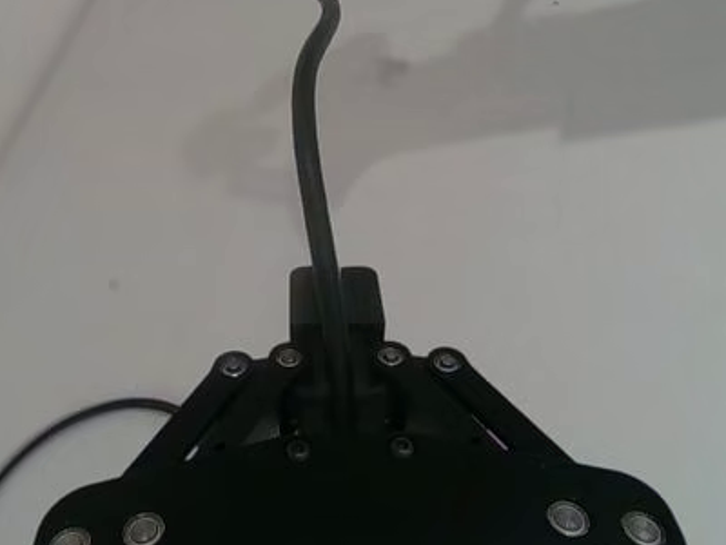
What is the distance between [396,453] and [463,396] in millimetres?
32

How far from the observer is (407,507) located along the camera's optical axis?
0.105m

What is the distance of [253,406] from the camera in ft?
0.453

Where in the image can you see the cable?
(313, 128)

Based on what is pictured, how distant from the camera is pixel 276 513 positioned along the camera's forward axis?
10.3 centimetres

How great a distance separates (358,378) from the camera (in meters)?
0.146

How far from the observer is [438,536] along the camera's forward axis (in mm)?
102

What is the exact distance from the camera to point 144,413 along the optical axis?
348 mm

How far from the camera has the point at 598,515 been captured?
10.6 centimetres

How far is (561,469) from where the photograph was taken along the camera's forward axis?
0.371 feet

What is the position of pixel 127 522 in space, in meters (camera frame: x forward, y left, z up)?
(0.100, 0.033, -0.035)

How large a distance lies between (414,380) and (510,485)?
0.037 meters

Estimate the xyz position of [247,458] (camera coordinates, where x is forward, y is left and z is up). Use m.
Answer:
(0.112, 0.018, -0.029)
